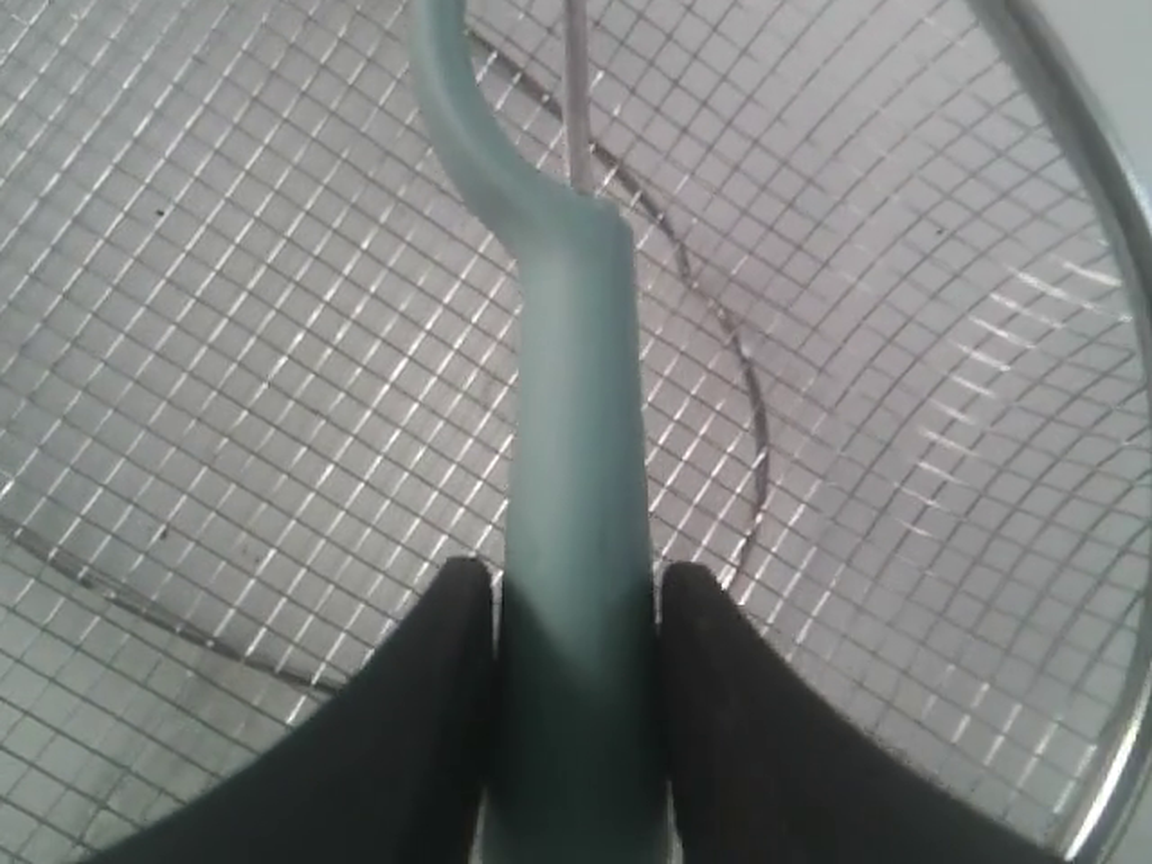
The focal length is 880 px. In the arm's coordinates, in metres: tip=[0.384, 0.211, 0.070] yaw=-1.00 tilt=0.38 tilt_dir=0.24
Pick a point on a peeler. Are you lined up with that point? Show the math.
Peeler: pixel (567, 360)
Going straight down, the gripper lands at: (570, 629)
Error right in the picture ≈ -0.003 m
Error up in the picture ≈ 0.035 m
Picture right, in the arm's axes = (cos(yaw), sin(yaw)) = (cos(-1.00), sin(-1.00)) = (0.540, -0.841)
Picture up, in the arm's axes = (-sin(yaw), cos(yaw)) = (0.841, 0.540)
Move = error right × picture right + error up × picture up = -0.003 × (0.540, -0.841) + 0.035 × (0.841, 0.540) = (0.028, 0.021) m
New position = tip + move = (0.384, 0.211) + (0.028, 0.021) = (0.412, 0.232) m
Length of the move = √(0.028² + 0.021²) = 0.035 m
Lined up (within 0.02 m)? 0.035 ≥ 0.02, so no
